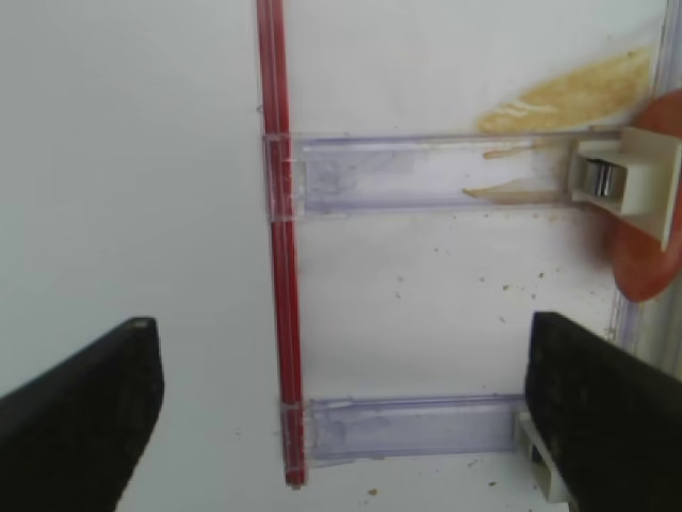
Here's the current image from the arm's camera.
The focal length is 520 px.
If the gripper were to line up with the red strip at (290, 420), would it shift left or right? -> Should be left.
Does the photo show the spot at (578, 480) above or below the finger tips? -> The spot at (578, 480) appears below the finger tips in the photo.
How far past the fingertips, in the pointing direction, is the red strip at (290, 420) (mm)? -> 117 mm forward.
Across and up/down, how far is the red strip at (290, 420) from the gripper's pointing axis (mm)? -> The gripper should go 27 mm left and 122 mm down.
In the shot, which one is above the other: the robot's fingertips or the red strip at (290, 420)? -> The robot's fingertips appear above the red strip at (290, 420) in the shot.
